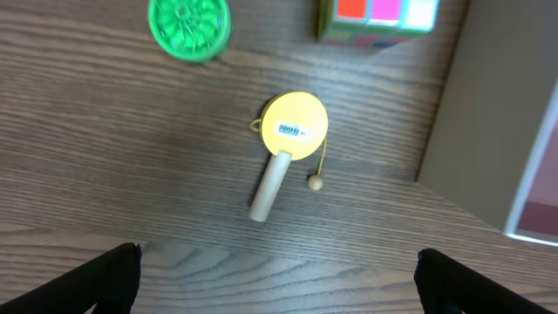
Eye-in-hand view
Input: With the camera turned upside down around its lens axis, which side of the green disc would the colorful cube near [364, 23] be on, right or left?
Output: left
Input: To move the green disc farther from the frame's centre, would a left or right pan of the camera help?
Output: right
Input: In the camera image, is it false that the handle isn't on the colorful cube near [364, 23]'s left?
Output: yes
